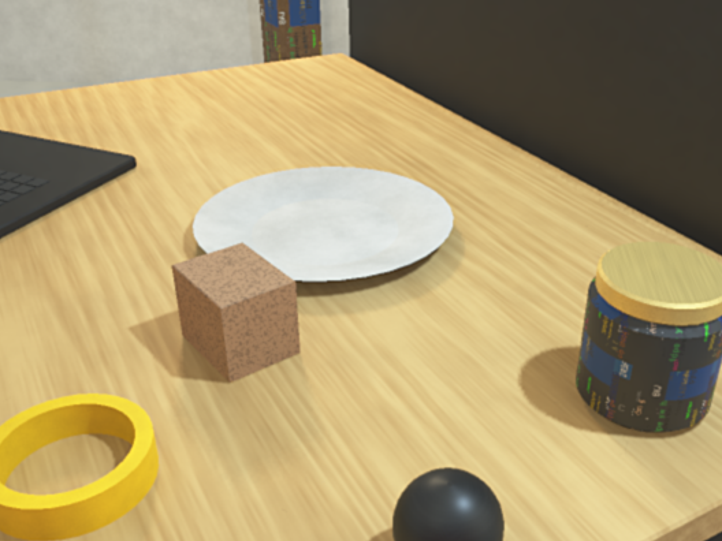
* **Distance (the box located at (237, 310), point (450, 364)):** 15.4 centimetres
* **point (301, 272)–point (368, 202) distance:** 16.2 centimetres
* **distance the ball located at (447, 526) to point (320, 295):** 30.4 centimetres
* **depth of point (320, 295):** 65.5 centimetres
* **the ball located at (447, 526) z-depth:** 37.7 centimetres
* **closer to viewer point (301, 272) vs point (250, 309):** point (250, 309)
